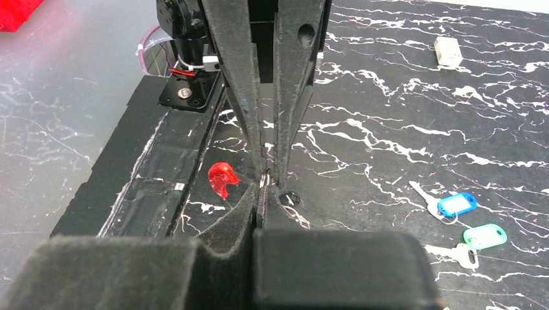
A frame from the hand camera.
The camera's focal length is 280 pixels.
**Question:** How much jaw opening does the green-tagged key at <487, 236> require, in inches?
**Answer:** 0.9 inches

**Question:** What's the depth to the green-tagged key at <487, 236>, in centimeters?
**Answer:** 29.8 centimeters

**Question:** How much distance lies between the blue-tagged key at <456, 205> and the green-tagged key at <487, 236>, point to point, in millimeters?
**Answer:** 41 millimeters

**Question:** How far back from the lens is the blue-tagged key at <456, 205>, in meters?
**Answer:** 0.316 meters

